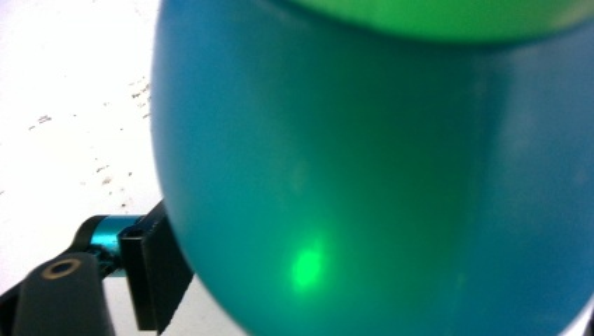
For this photo, is the surface at 137,114 or the surface at 198,286 closer to the camera?
a. the surface at 198,286
b. the surface at 137,114
Answer: a
For this photo, is the surface at 45,186 or the surface at 55,18 closer to the camera?
a. the surface at 45,186
b. the surface at 55,18
Answer: a
For this photo, is the surface at 166,266 or the surface at 28,140 closer to the camera?
a. the surface at 166,266
b. the surface at 28,140
Answer: a
